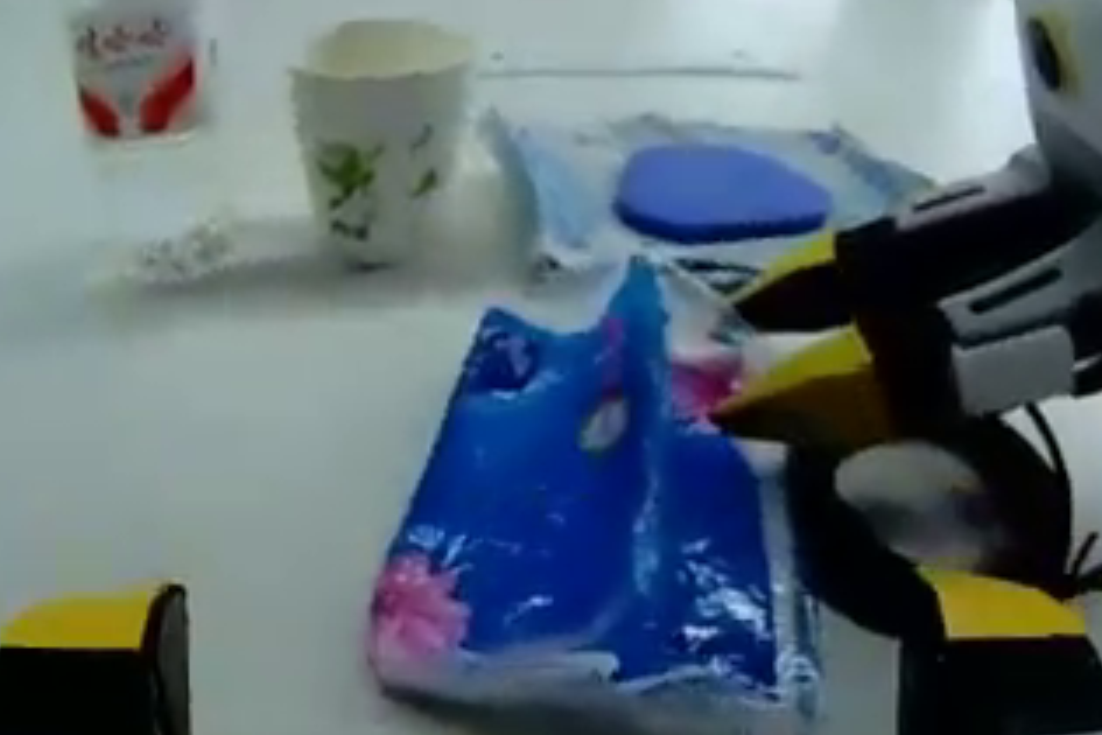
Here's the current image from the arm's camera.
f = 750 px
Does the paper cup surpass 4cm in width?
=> Yes
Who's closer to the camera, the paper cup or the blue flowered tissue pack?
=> The blue flowered tissue pack
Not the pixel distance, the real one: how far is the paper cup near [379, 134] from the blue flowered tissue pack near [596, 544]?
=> 15.1cm
